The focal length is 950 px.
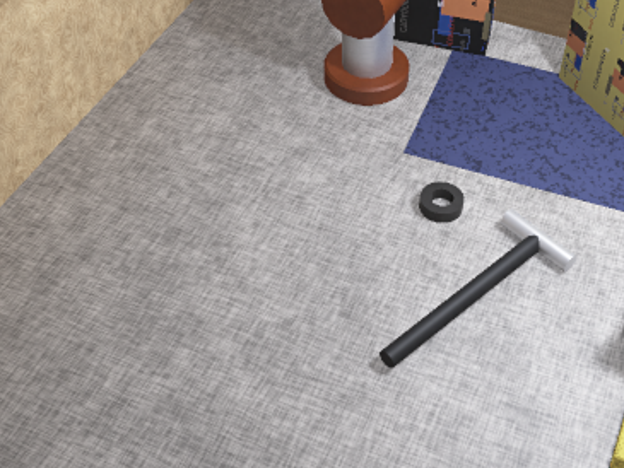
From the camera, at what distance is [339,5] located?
1.347m

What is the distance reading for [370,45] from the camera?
1400mm

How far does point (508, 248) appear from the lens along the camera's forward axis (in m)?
1.265

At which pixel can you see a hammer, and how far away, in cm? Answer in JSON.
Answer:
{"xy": [481, 286], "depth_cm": 119.4}

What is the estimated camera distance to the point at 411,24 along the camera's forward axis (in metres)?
1.533

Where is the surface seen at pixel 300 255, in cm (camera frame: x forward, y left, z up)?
(126.2, 1.5, -2.8)

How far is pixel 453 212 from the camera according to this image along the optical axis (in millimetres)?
1285

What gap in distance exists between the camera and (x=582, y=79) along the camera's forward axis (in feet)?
4.740

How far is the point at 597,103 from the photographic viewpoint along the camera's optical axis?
1.432 m

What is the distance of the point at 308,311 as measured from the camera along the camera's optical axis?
1202mm

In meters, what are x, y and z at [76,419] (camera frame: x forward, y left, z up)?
(1.109, 0.266, -0.209)

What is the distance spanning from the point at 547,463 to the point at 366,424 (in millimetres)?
207
